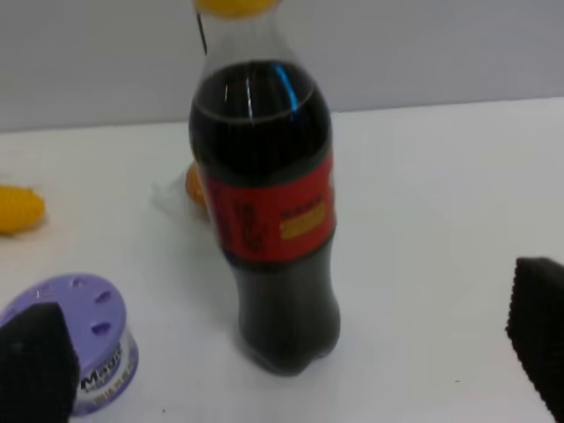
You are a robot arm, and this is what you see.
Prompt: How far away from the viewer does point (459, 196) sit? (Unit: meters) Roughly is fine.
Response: 0.44 m.

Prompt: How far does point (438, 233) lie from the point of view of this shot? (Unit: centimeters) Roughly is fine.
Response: 41 cm.

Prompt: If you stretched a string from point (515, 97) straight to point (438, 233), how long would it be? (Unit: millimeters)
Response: 221 mm.

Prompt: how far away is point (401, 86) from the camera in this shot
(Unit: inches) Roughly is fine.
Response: 21 in.

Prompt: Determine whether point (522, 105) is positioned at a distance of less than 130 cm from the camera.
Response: Yes.

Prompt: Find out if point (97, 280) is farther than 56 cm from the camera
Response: No.

